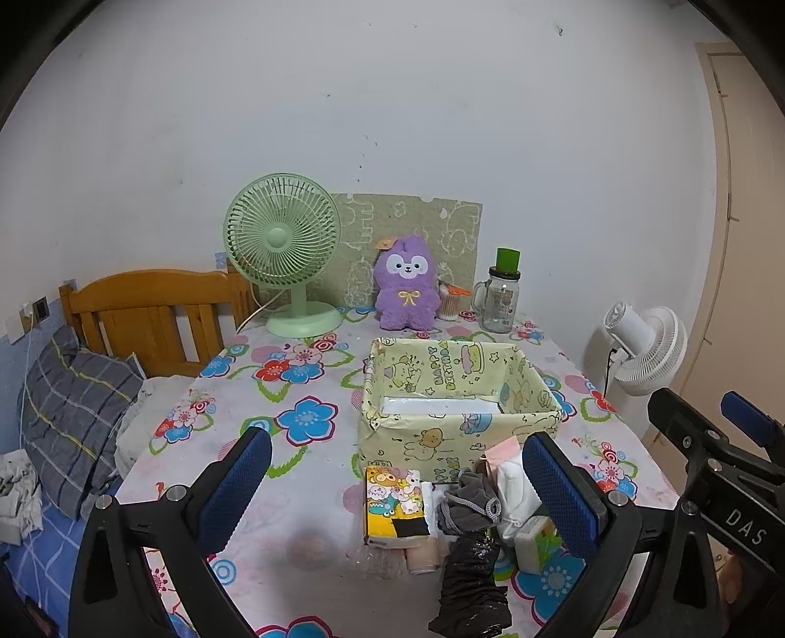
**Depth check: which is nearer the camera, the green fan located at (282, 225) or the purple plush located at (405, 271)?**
the green fan

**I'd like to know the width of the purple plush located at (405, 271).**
12.4cm

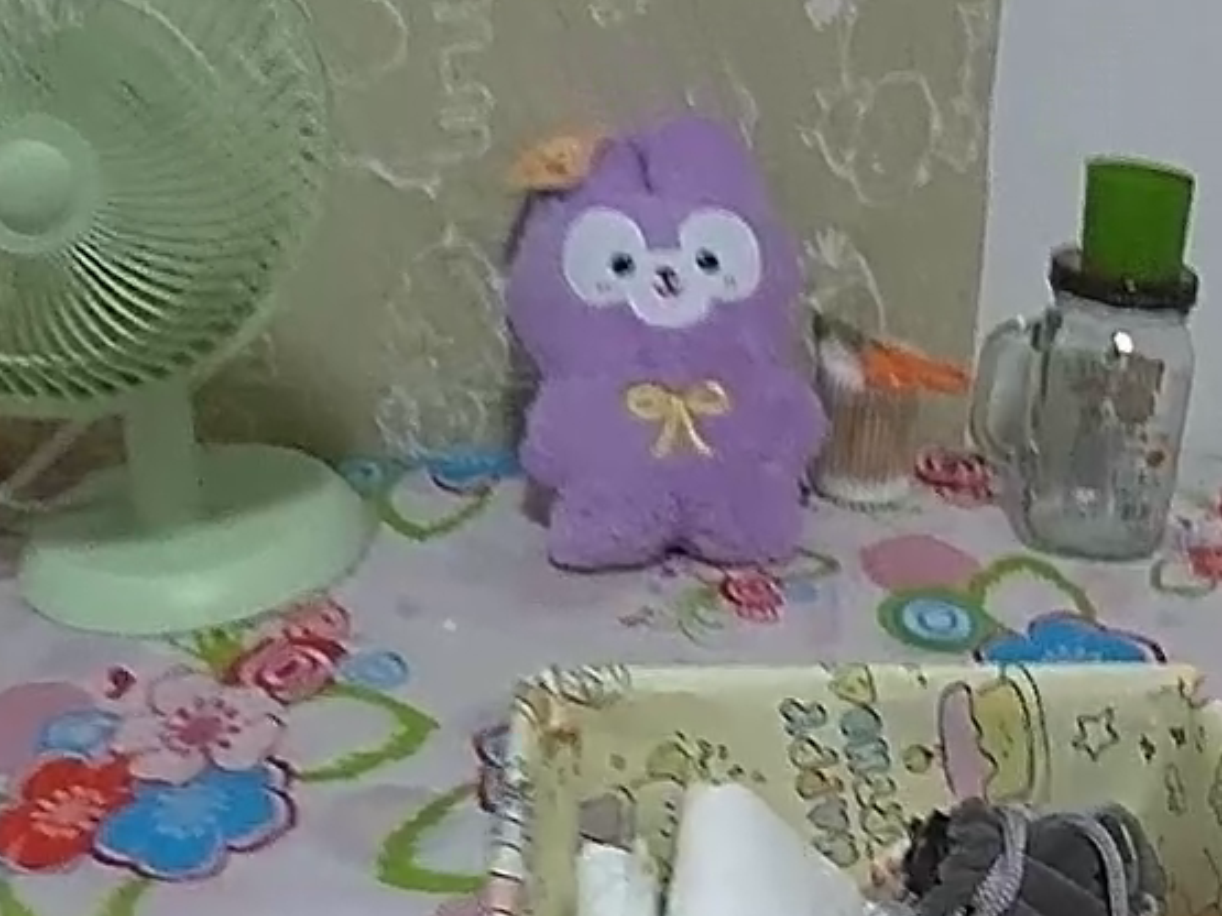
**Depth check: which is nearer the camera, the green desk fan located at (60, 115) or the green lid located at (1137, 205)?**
the green desk fan

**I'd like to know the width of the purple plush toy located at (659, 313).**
12.8cm

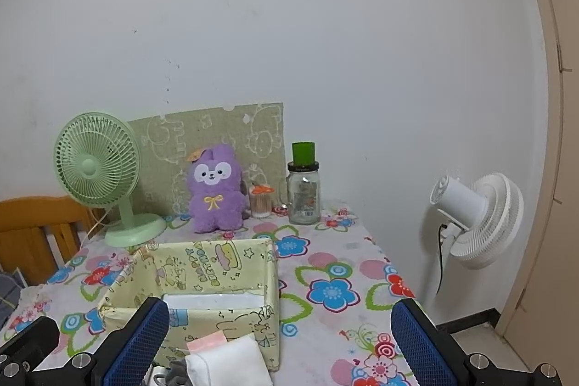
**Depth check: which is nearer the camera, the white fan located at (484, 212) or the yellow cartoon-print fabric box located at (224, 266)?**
the yellow cartoon-print fabric box

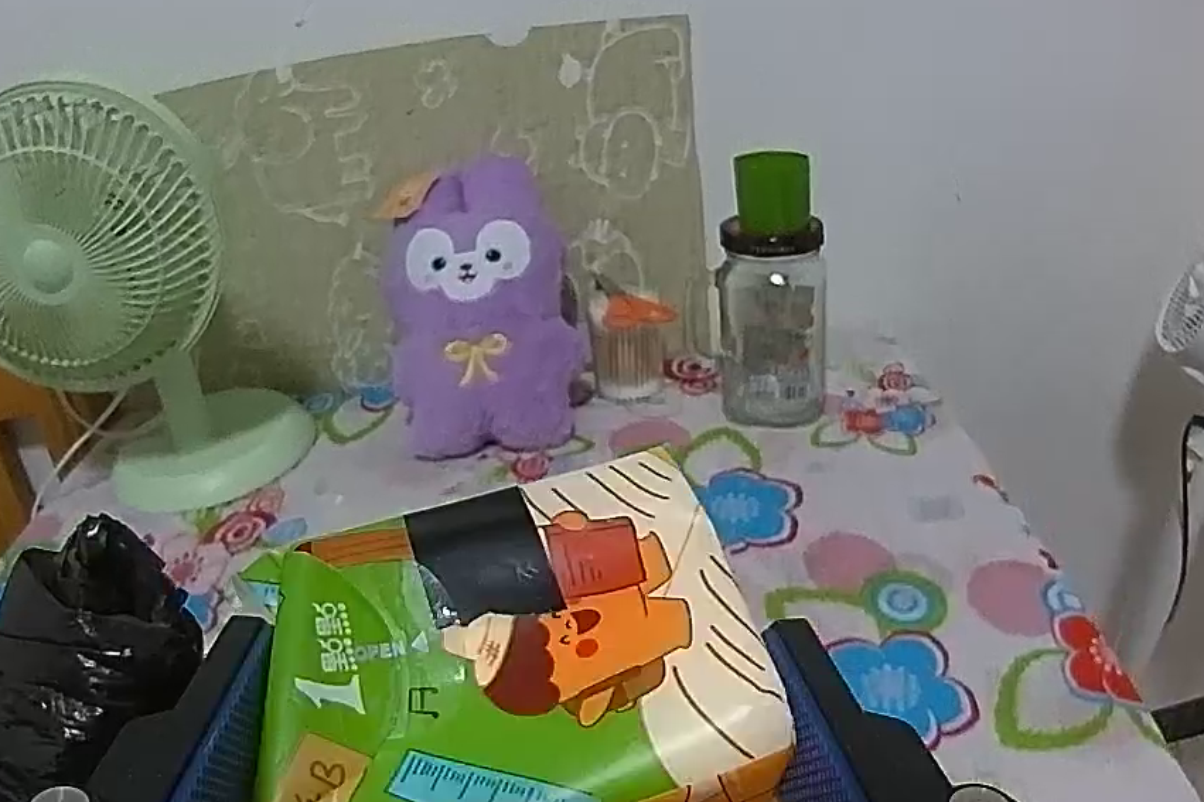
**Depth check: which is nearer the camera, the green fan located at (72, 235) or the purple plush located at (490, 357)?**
the green fan

